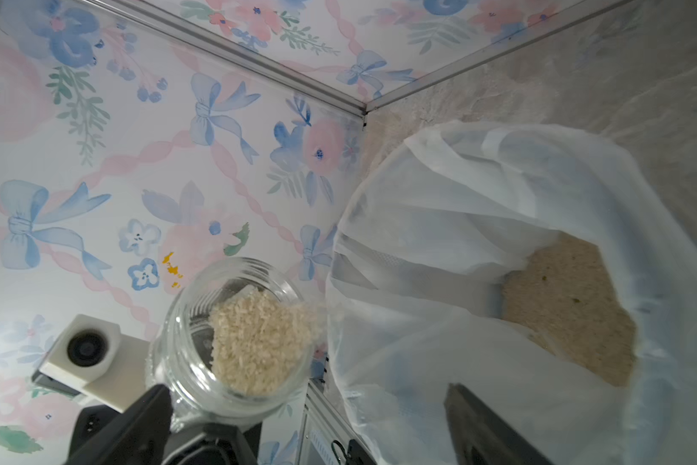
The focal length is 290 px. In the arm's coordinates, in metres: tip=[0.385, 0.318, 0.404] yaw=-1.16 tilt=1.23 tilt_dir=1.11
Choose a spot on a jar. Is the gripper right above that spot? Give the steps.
Jar: at (244, 270)
Going straight down, the gripper lands at: (667, 369)
Offset right in the image ≈ -0.069 m
Offset up in the image ≈ 0.053 m
Image right, in the arm's axes = (cos(yaw), sin(yaw)) = (cos(-1.16), sin(-1.16)) = (0.399, -0.917)
Image up, in the arm's axes = (-sin(yaw), cos(yaw)) = (0.917, 0.399)
Move = offset right · image right + offset up · image up = -0.069 · (0.399, -0.917) + 0.053 · (0.917, 0.399) = (0.021, 0.084) m
Goal = tip + move = (0.385, 0.318) + (0.021, 0.084) = (0.406, 0.402) m
Distance to move = √(0.021² + 0.084²) = 0.087 m
Lined up (within 0.02 m)? 0.087 ≥ 0.02, so no
